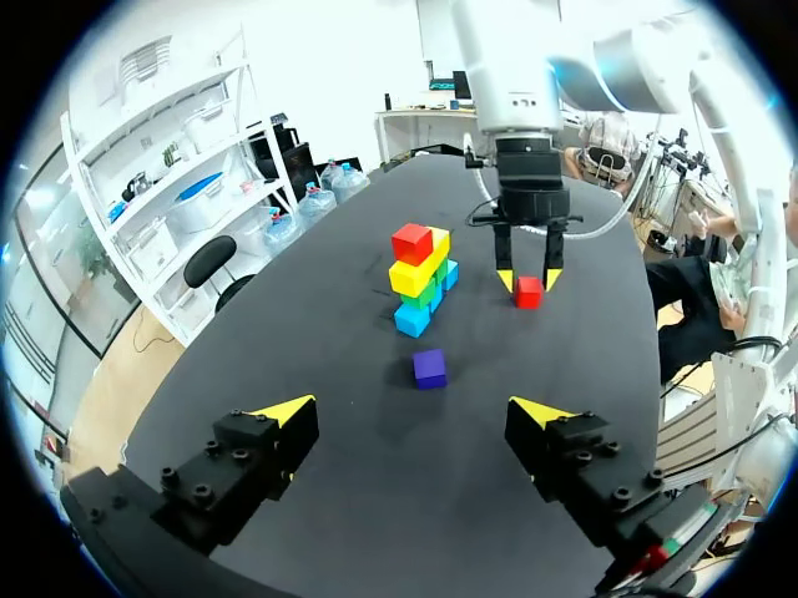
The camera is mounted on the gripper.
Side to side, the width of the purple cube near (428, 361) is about 0.030 meters.
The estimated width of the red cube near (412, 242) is 0.041 meters.
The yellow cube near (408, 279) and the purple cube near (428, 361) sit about 0.085 meters from each other.
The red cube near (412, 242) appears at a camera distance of 0.245 meters.
